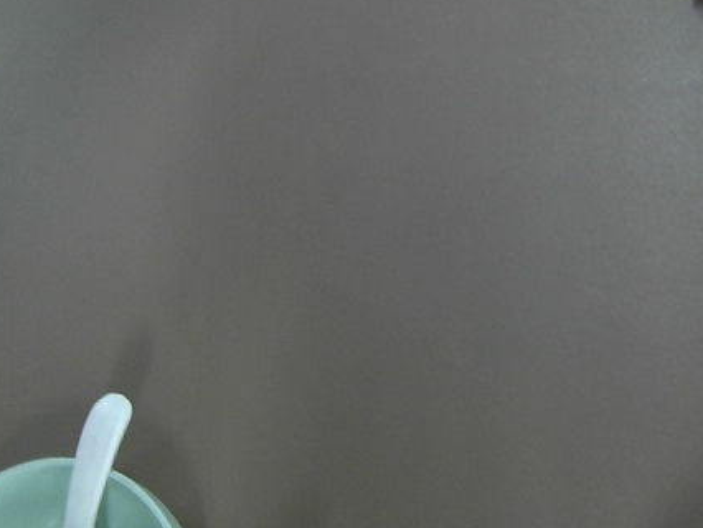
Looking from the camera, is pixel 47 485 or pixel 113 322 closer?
pixel 47 485

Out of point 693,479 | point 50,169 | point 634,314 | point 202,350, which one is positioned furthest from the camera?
point 50,169

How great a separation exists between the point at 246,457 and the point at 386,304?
105mm

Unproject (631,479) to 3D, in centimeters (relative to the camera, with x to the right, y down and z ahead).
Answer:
(12.9, 9.9, 34.5)

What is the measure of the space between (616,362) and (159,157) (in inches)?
10.76

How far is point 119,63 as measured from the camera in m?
0.47

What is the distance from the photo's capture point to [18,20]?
49.2cm

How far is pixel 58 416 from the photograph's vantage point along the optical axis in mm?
412

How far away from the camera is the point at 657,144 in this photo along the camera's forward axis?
386mm

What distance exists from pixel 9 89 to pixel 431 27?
26.2 cm

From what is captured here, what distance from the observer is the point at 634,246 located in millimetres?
374

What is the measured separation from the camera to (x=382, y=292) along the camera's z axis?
0.39 meters

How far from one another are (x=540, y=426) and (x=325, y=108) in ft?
0.68

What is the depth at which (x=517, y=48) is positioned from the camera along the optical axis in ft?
1.37

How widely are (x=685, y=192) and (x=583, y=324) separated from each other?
0.09 m

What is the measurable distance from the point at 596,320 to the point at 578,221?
2.03 inches

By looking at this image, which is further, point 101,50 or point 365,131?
point 101,50

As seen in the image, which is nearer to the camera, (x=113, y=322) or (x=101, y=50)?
(x=113, y=322)

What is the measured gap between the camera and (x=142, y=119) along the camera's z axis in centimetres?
45.3

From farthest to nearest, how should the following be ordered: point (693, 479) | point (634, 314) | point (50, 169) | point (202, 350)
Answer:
point (50, 169) → point (202, 350) → point (634, 314) → point (693, 479)

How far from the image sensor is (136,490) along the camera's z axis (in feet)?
1.12

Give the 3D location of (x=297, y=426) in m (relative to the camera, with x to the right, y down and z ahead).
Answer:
(-0.027, 0.082, 0.384)

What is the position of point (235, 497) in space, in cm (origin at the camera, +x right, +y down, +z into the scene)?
(-5.8, 11.6, 38.0)
